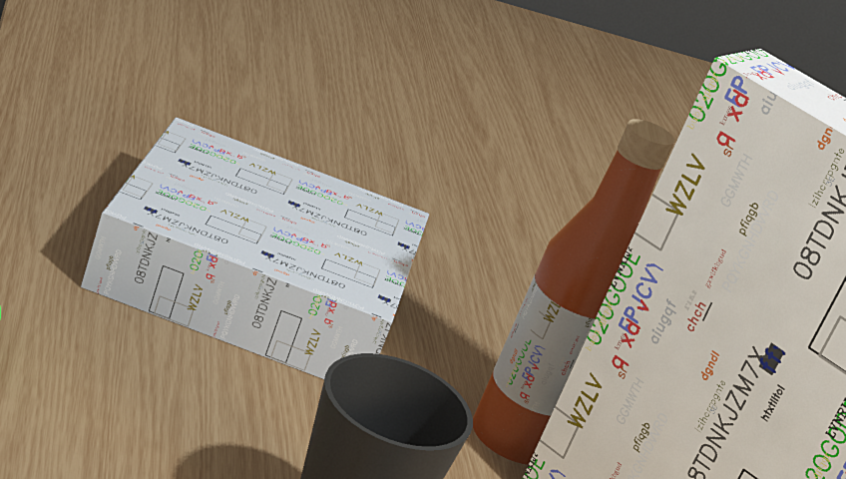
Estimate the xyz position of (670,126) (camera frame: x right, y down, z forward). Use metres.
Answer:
(0.250, -0.114, 1.691)

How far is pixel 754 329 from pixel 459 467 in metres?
0.223

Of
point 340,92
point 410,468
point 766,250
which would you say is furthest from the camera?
point 340,92

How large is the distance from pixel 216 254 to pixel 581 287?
22.9 cm

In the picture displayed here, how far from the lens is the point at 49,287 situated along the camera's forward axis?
3.492 ft

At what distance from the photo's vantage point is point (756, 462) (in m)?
0.934

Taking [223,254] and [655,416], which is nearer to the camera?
[655,416]

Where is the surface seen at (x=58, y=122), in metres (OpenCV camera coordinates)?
(-0.274, -0.088, 1.259)

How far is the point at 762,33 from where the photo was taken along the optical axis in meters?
1.900

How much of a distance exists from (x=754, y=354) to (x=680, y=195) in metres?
0.097

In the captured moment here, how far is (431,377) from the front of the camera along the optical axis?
35.66 inches

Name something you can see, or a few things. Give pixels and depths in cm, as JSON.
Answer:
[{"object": "bottle", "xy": [568, 297], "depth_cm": 101.9}]

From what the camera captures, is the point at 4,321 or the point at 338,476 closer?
the point at 338,476

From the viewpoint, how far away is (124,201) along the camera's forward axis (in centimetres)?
107.1

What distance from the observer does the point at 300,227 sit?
1.120 metres

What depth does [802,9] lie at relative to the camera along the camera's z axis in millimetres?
1890

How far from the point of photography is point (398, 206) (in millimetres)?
1196

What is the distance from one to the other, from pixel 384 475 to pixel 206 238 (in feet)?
0.900
